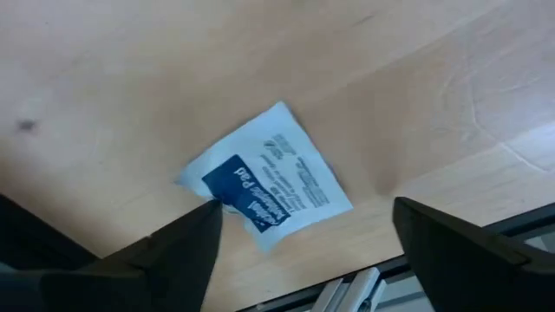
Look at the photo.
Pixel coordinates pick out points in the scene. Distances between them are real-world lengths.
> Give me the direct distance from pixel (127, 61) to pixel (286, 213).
3 inches or so.
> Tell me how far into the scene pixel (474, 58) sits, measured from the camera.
Approximately 3 inches.
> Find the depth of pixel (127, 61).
Its depth is about 3 inches.
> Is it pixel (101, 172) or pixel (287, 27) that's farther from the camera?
Pixel (101, 172), it's more distant.
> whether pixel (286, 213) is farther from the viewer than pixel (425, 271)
yes
